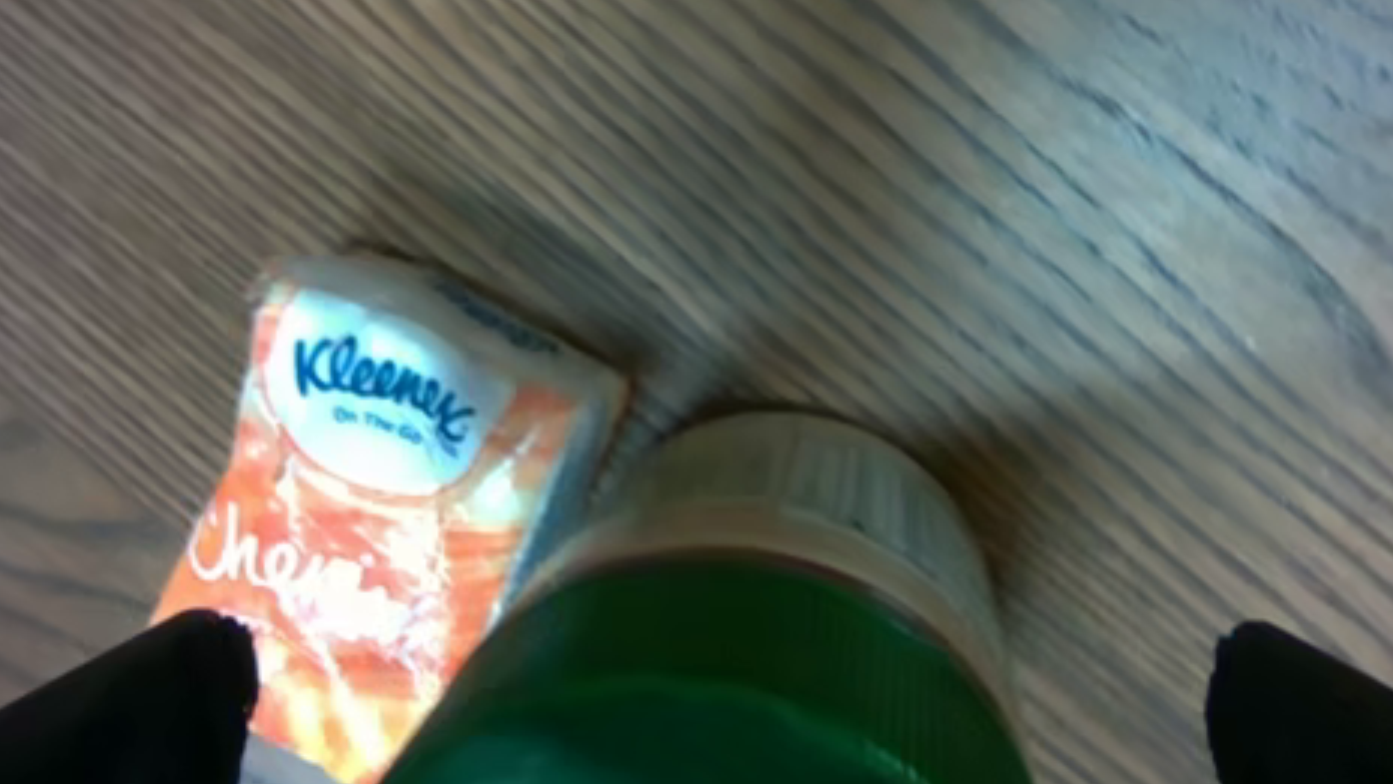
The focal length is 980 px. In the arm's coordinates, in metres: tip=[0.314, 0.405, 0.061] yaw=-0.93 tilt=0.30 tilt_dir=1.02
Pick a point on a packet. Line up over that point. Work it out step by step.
Packet: at (427, 419)
Going straight down, the gripper lands at: (746, 669)
Error right in the picture ≈ -0.050 m
Error up in the picture ≈ 0.013 m
Picture right, in the arm's axes = (cos(yaw), sin(yaw)) = (cos(-0.93), sin(-0.93)) = (0.598, -0.802)
Picture up, in the arm's axes = (-sin(yaw), cos(yaw)) = (0.802, 0.598)
Move = error right × picture right + error up × picture up = -0.050 × (0.598, -0.802) + 0.013 × (0.802, 0.598) = (-0.019, 0.048) m
Goal = tip + move = (0.314, 0.405) + (-0.019, 0.048) = (0.295, 0.453) m
Distance to move = √((-0.019)² + 0.048²) = 0.052 m
Lined up already (within 0.02 m)? 0.052 ≥ 0.02, so no
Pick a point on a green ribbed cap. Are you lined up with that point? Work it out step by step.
Green ribbed cap: at (707, 710)
Going straight down, the gripper lands at: (746, 669)
Error right in the picture ≈ -0.002 m
Error up in the picture ≈ 0.006 m (measured parallel to the ground, though from here the point appears below the landing spot)
Picture right, in the arm's axes = (cos(yaw), sin(yaw)) = (cos(-0.93), sin(-0.93)) = (0.598, -0.802)
Picture up, in the arm's axes = (-sin(yaw), cos(yaw)) = (0.802, 0.598)
Move = error right × picture right + error up × picture up = -0.002 × (0.598, -0.802) + 0.006 × (0.802, 0.598) = (0.004, 0.005) m
Goal = tip + move = (0.314, 0.405) + (0.004, 0.005) = (0.318, 0.410) m
Distance to move = √(0.004² + 0.005²) = 0.006 m
Lined up (within 0.02 m)? 0.006 < 0.02, so yes
